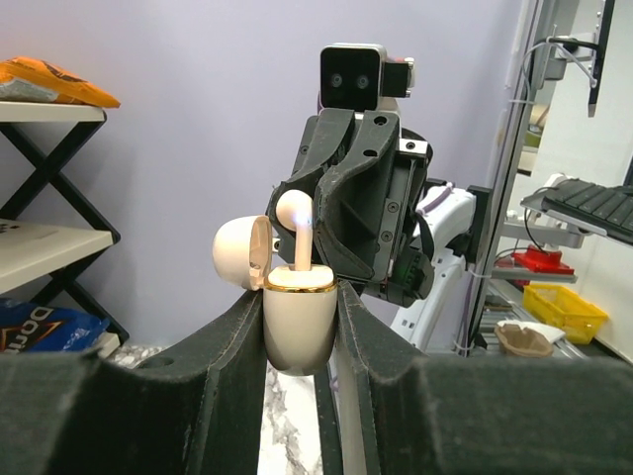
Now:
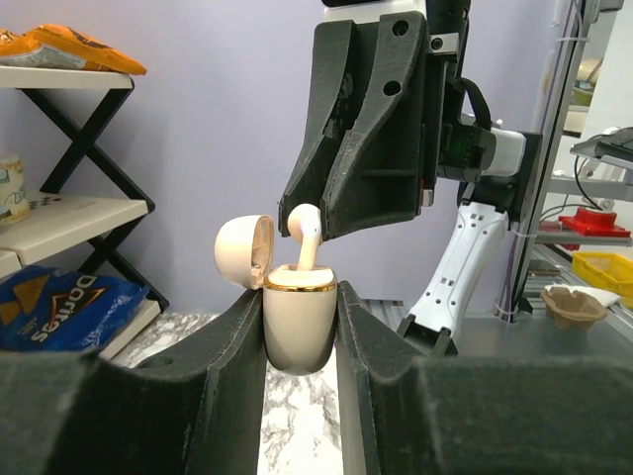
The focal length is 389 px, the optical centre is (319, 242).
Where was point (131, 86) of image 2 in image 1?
[103, 119]
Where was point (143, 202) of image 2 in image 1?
[109, 233]
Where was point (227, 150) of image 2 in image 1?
[198, 185]
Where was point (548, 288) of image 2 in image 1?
[501, 324]
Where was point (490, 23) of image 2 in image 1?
[450, 81]
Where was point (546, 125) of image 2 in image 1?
[500, 174]
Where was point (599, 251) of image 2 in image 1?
[547, 283]
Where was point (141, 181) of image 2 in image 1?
[107, 212]
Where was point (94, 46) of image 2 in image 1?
[68, 79]
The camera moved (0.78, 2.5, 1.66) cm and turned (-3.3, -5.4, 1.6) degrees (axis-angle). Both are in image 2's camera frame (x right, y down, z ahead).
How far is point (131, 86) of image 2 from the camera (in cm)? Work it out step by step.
Same point in image 1: (103, 119)
Lens distortion: small
Corrected for the turn = (103, 119) rotated by (3.3, 5.4, -1.6) degrees = (142, 106)
Shift in y = 106 - 86 = 20 px
Pixels from centre = 106 - 242 = -136 px
Depth = (focal length * move down - pixels from centre * move ahead) / shift = (389 * 2.5 - (-136) * 1.66) / 20 = (972.5 - (-225.76)) / 20 = 1198.26 / 20 = 59.9 cm
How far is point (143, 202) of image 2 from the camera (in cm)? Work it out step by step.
Same point in image 1: (109, 233)
Lens distortion: small
Corrected for the turn = (109, 233) rotated by (3.3, 5.4, -1.6) degrees = (153, 217)
Shift in y = 217 - 202 = 15 px
Pixels from centre = 217 - 242 = -25 px
Depth = (focal length * move down - pixels from centre * move ahead) / shift = (389 * 2.5 - (-25) * 1.66) / 15 = (972.5 - (-41.5)) / 15 = 1014 / 15 = 67.6 cm
